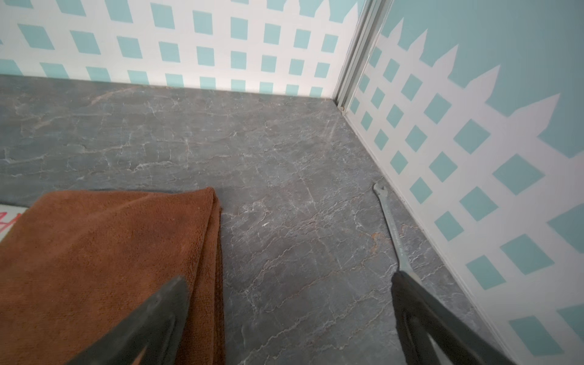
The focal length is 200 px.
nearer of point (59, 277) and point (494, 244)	point (59, 277)
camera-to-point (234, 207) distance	22.8 centimeters
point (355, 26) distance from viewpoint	38.8 centimeters
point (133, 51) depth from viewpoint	33.2 centimeters
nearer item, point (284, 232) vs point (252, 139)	point (284, 232)
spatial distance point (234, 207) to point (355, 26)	38.8 centimeters
